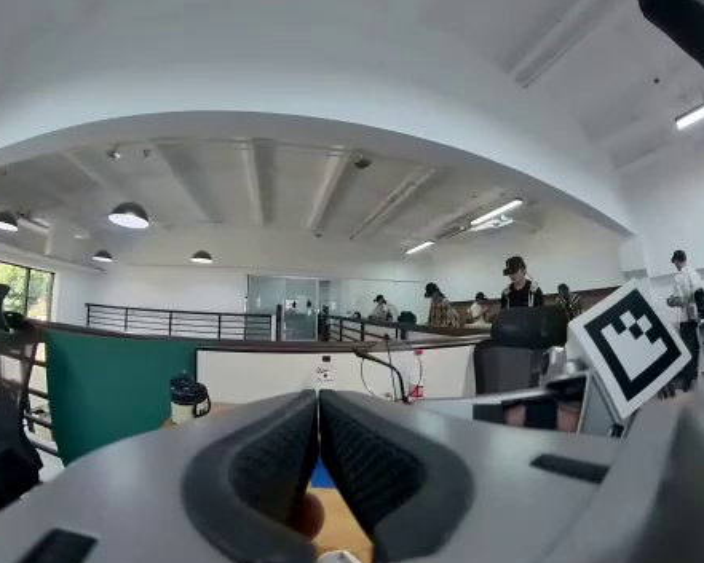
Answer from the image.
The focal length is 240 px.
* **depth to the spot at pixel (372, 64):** 1.26 m
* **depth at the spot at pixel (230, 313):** 5.19 m
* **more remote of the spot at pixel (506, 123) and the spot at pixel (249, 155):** the spot at pixel (249, 155)
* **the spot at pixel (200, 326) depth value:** 5.01 m
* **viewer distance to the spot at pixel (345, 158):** 3.18 m
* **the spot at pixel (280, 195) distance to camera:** 4.39 m
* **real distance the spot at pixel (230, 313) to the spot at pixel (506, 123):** 5.82 m
